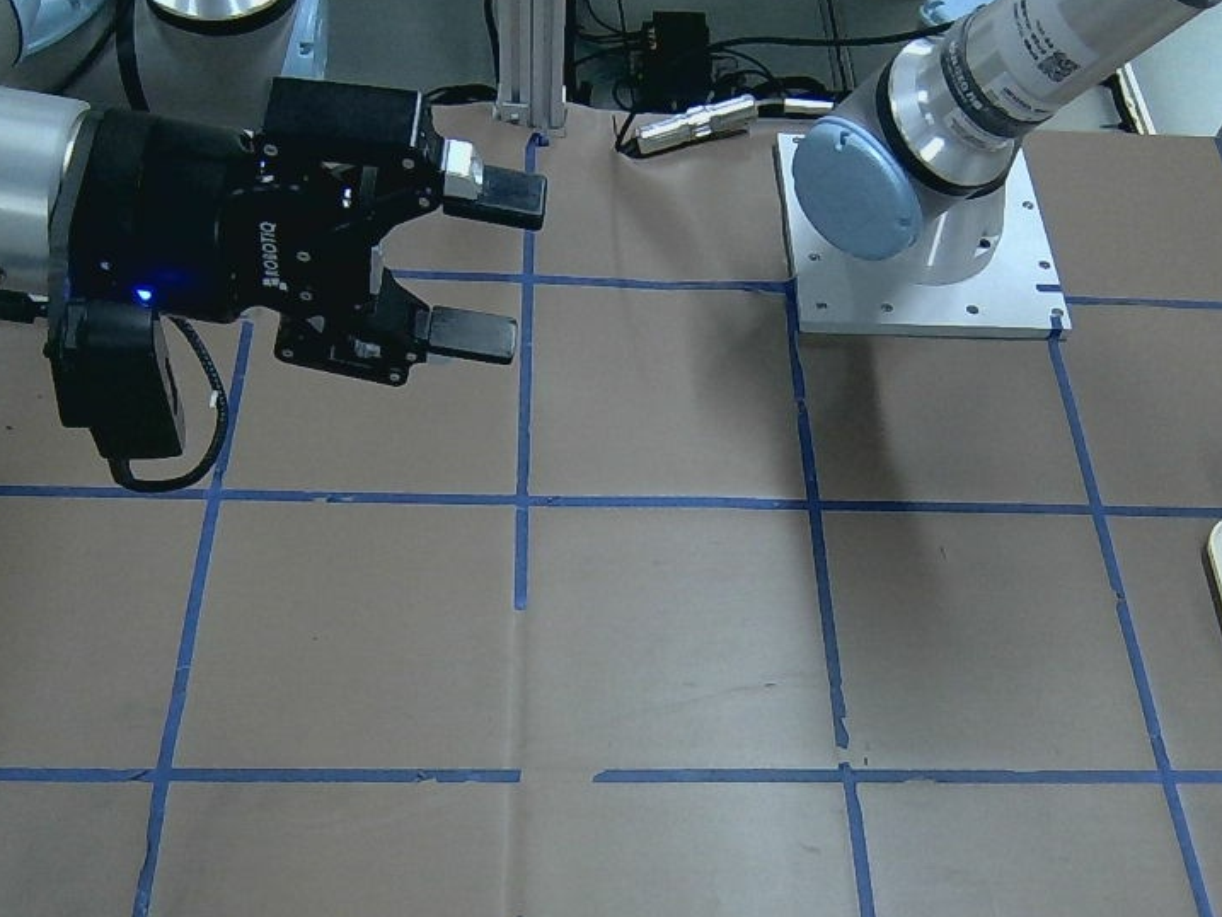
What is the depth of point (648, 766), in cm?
86.2
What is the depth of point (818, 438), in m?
1.018
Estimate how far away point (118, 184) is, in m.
0.432
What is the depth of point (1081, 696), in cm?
90.2
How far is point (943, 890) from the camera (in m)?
0.826
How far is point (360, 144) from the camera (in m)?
0.413
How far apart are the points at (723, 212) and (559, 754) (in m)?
0.582
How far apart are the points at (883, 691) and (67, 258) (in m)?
0.652
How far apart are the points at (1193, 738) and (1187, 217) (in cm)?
56.5
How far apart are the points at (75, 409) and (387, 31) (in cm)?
214.9
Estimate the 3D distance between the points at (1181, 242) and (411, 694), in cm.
86.2
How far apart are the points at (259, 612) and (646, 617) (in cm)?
29.6
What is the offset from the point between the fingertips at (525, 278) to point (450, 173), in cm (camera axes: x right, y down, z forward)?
-2.3, -2.3, -5.8
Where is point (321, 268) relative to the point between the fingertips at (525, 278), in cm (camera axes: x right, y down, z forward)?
-7.8, 0.4, -3.1
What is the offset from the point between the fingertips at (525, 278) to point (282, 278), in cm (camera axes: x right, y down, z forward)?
-9.9, 0.3, -1.0
